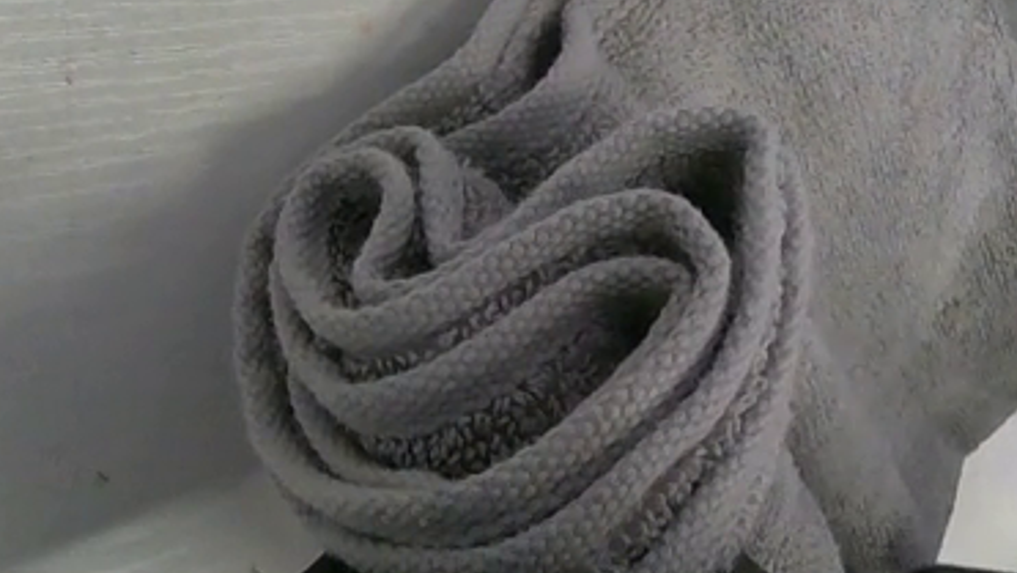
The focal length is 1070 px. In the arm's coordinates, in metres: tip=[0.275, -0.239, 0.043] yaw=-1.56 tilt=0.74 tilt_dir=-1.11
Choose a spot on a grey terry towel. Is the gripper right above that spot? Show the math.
Grey terry towel: pixel (675, 286)
Spot straight below the gripper: (417, 380)
Error right in the image ≈ 0.000 m
Error up in the image ≈ 0.042 m
Image right, in the arm's axes = (cos(yaw), sin(yaw)) = (cos(-1.56), sin(-1.56)) = (0.011, -1.000)
Image up, in the arm's axes = (-sin(yaw), cos(yaw)) = (1.000, 0.011)
Move = error right · image right + error up · image up = 0.000 · (0.011, -1.000) + 0.042 · (1.000, 0.011) = (0.042, 0.000) m
Goal = tip + move = (0.275, -0.239) + (0.042, 0.000) = (0.317, -0.239) m
Distance to move = √(0.042² + 0.000²) = 0.042 m
Lined up (within 0.02 m)? 0.042 ≥ 0.02, so no
